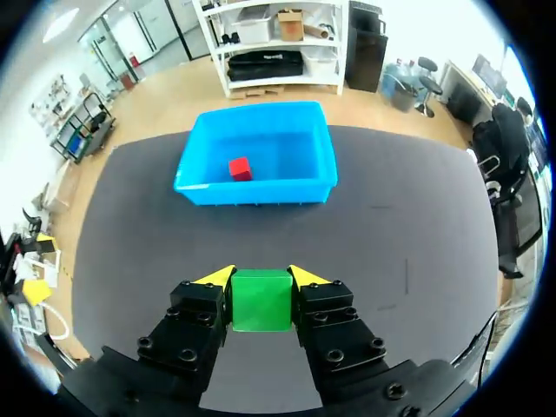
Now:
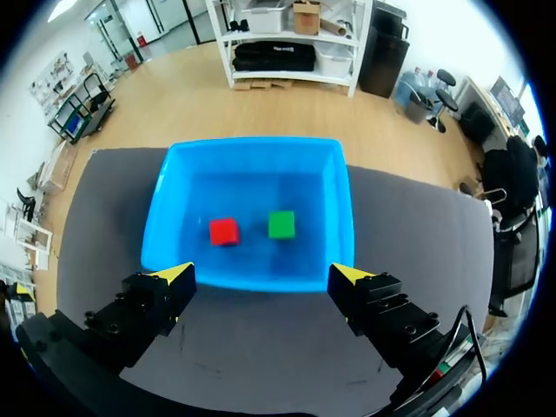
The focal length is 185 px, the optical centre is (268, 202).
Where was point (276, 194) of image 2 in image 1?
[279, 148]
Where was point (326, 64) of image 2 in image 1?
[313, 67]
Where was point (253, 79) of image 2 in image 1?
[248, 88]
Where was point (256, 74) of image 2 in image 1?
[250, 82]
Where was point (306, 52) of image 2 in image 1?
[294, 58]
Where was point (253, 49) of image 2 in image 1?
[245, 59]
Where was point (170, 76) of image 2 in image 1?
[168, 92]
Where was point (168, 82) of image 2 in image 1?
[166, 97]
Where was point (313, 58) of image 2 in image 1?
[301, 63]
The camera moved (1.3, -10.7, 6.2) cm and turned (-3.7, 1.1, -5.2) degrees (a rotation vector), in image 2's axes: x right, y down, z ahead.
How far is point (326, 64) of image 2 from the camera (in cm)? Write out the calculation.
In image 1: (313, 67)
Lens distortion: too large to triangulate
Depth by eye ≈ 112.3 cm
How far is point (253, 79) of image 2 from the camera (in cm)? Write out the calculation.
In image 1: (248, 88)
Lens distortion: too large to triangulate
Depth by eye ≈ 142.0 cm
